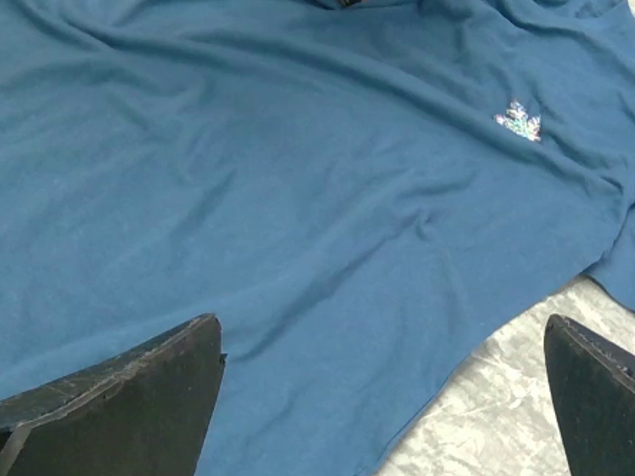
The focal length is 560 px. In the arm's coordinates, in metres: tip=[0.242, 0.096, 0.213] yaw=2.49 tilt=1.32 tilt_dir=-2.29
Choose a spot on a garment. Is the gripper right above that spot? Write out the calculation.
Garment: at (177, 137)
Going straight down, the gripper lands at: (316, 434)
Offset right in the picture ≈ -0.109 m
Offset up in the picture ≈ 0.195 m
Picture right, in the arm's axes = (cos(yaw), sin(yaw)) = (cos(2.49), sin(2.49)) = (-0.795, 0.606)
Picture up, in the arm's axes = (-sin(yaw), cos(yaw)) = (-0.606, -0.795)
Move = offset right * picture right + offset up * picture up = -0.109 * (-0.795, 0.606) + 0.195 * (-0.606, -0.795) = (-0.032, -0.221) m
Target = tip + move = (0.242, 0.096) + (-0.032, -0.221) = (0.210, -0.125) m
Length of the move = sqrt((-0.032)^2 + (-0.221)^2) = 0.223 m
Lined up (within 0.02 m)? 0.223 >= 0.02, so no
